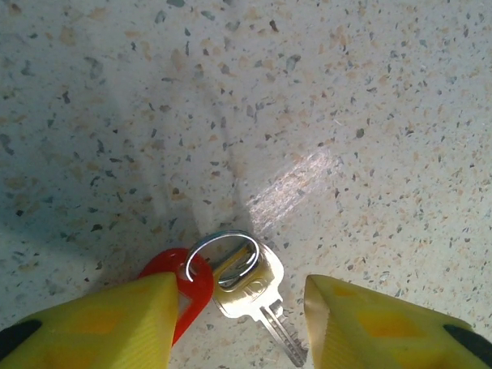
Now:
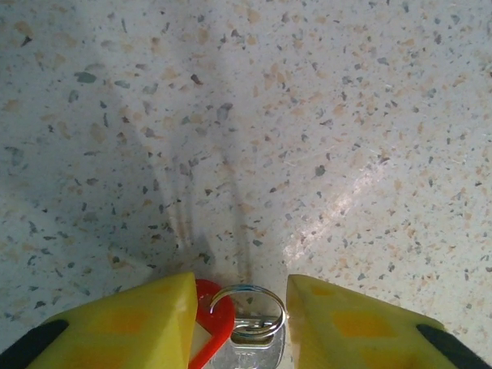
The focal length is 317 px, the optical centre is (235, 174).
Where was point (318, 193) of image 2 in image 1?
[356, 153]
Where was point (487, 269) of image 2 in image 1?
[465, 240]
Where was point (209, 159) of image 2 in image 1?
[273, 105]
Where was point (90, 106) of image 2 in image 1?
[174, 31]
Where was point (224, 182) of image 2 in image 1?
[283, 129]
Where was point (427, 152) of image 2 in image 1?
[441, 132]
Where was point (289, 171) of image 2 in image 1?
[336, 129]
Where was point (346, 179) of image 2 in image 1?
[378, 144]
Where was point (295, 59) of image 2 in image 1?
[357, 25]
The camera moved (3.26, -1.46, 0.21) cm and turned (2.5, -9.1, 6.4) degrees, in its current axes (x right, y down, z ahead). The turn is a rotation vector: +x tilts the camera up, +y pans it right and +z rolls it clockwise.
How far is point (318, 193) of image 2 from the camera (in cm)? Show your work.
Same point in image 1: (356, 153)
Lens distortion: small
Without the rotation = (356, 153) rotated by (-2.5, 9.1, -6.4) degrees = (415, 148)
Parallax in x = 415 - 318 = 97 px
Pixels from centre = 415 - 235 = 180 px
Depth = (focal length · move right - pixels from centre · move ahead) / parallax = (317 · 3.26 - 180 · 0.21) / 97 = (1033.42 - 37.8) / 97 = 995.62 / 97 = 10.3 cm
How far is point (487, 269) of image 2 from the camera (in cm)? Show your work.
Same point in image 1: (465, 240)
Lens distortion: small
Without the rotation = (465, 240) rotated by (-2.5, 9.1, -6.4) degrees = (564, 232)
Parallax in x = 564 - 487 = 77 px
Pixels from centre = 564 - 235 = 329 px
Depth = (focal length · move right - pixels from centre · move ahead) / parallax = (317 · 3.26 - 329 · 0.21) / 77 = (1033.42 - 69.09) / 77 = 964.33 / 77 = 12.5 cm
